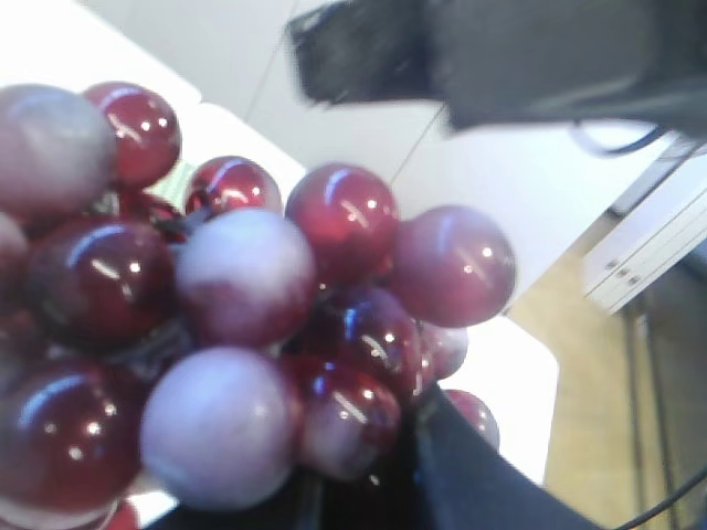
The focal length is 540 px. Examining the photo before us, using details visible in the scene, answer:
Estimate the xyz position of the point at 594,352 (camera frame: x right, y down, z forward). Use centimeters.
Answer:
(96.9, 42.6, 219.9)

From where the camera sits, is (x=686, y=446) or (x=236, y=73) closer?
(x=236, y=73)

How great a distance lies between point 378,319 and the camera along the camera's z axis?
87mm

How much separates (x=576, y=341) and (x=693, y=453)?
1.806 ft

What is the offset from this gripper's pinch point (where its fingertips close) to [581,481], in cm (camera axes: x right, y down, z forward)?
(65.9, 64.8, 147.3)

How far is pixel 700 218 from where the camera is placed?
6.878 ft

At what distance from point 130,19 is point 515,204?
2.824ft

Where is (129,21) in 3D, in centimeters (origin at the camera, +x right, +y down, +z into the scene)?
(-46.2, -46.6, 113.2)

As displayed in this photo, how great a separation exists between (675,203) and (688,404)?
85.3cm

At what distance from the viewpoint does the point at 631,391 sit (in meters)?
2.127

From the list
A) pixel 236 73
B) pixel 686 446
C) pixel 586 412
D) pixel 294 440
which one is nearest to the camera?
pixel 294 440

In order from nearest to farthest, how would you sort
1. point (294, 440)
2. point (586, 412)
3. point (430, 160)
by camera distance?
point (294, 440) < point (430, 160) < point (586, 412)

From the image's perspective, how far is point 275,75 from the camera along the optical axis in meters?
1.080

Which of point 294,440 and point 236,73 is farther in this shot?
point 236,73

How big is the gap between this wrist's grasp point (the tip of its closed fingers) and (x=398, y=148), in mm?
948

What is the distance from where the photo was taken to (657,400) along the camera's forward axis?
7.158 feet

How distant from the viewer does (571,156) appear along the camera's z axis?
934 mm

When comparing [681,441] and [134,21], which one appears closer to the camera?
[134,21]

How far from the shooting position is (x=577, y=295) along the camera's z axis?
2518 millimetres

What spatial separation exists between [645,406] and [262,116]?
72.50 inches

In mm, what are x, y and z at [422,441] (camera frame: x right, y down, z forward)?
(10, 29, 82)

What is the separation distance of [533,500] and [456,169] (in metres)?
0.968

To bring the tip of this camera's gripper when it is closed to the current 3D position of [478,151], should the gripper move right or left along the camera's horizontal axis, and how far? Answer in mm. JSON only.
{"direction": "right", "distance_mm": 222}

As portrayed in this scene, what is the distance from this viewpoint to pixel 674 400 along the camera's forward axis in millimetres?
2253

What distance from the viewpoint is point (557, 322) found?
2.229 meters

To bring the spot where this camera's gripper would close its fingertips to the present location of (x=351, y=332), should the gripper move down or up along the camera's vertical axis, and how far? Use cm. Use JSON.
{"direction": "up", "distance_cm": 2.2}

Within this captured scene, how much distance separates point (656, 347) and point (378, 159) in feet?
6.933
